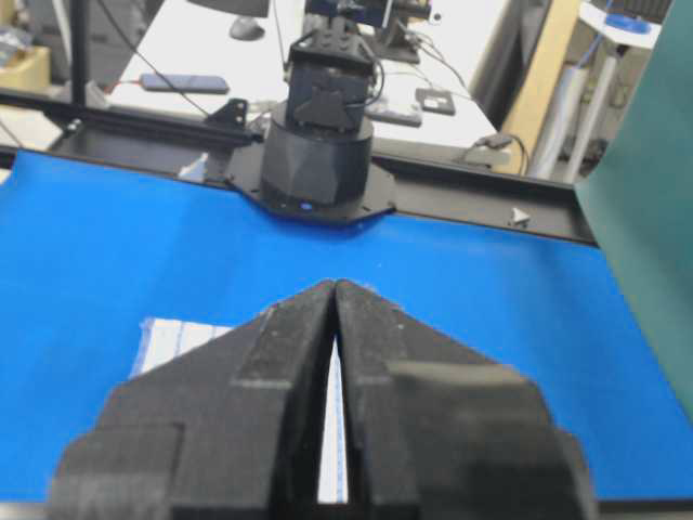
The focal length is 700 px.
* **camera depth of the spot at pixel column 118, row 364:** 541 mm
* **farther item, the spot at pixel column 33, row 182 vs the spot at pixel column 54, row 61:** The spot at pixel column 54, row 61
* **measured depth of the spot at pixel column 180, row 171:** 841 mm
